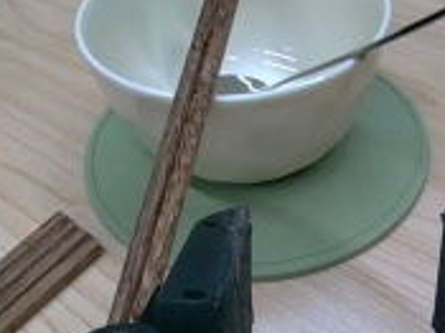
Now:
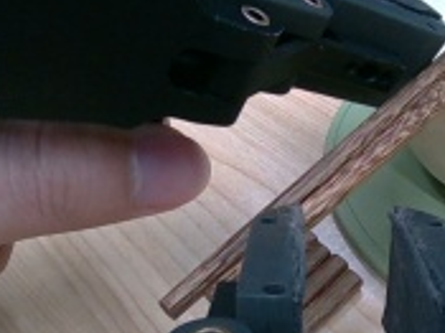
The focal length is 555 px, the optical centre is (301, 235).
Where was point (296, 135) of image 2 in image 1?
[63, 135]
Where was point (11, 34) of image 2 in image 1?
out of view
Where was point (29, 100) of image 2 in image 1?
out of view
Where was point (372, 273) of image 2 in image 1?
[113, 237]
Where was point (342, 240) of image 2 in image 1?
[91, 215]
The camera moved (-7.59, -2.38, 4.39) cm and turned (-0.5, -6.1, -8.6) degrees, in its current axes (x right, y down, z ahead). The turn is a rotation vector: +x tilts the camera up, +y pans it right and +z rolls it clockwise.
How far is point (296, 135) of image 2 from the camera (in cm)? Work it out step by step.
In image 1: (63, 135)
Lens distortion: small
Without the rotation = (63, 135) rotated by (0.5, 6.1, 8.6) degrees = (147, 105)
Shift in x = 147 - 296 = -149 px
Pixels from centre = 147 - 301 = -154 px
Depth = (focal length * move right - pixels from centre * move ahead) / shift = (555 * (-7.59) - (-154) * 4.39) / (-149) = (-4212.45 - (-676.06)) / (-149) = -3536.39 / (-149) = 23.7 cm
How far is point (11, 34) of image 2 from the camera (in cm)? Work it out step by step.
In image 1: out of view, so can't triangulate
Depth by eye: about 6.7 cm
